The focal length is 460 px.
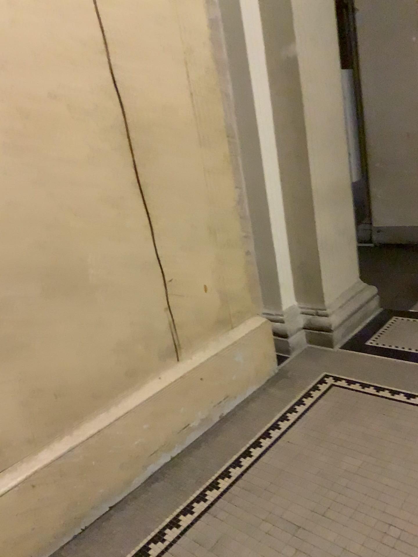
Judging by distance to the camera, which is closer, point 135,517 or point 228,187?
point 135,517

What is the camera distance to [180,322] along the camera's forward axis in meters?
2.32

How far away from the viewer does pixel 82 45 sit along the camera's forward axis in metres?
1.83

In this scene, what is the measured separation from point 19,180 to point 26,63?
1.38 ft

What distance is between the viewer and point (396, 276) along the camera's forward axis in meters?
4.25

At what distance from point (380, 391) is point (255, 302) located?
0.84 m

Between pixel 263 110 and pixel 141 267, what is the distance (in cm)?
136

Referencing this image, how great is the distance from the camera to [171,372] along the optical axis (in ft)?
7.38

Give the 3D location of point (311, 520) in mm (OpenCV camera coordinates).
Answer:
(385, 923, 1725)

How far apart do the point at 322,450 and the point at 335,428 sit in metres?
0.17

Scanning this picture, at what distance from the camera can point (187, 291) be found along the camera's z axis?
234 centimetres

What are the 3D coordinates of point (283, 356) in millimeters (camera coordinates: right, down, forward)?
(485, 546, 2990)

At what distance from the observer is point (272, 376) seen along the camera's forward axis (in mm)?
2799

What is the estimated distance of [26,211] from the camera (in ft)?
5.55

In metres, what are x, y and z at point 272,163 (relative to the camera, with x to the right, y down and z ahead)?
(0.41, -0.69, 2.93)

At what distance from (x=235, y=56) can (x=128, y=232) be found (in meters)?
1.40

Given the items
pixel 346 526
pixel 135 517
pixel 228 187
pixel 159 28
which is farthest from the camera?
pixel 228 187

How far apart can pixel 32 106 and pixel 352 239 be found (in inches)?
98.2

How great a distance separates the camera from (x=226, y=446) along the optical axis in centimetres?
222

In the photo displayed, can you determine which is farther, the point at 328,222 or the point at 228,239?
the point at 328,222

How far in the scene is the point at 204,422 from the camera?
2.39 m

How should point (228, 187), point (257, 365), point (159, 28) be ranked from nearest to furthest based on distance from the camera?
point (159, 28) → point (228, 187) → point (257, 365)

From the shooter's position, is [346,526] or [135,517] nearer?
[346,526]
